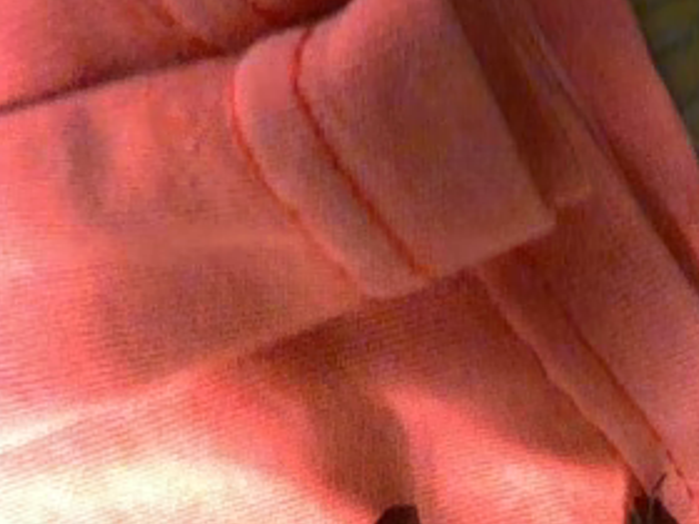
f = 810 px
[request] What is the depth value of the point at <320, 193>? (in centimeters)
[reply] 8.2 cm
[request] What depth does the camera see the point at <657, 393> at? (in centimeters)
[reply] 8.6 cm
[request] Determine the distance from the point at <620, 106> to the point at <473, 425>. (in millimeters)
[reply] 39 mm
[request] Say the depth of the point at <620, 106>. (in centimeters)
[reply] 7.9 cm
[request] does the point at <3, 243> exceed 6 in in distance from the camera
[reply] No
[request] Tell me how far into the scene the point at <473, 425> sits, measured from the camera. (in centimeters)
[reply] 9.1 cm
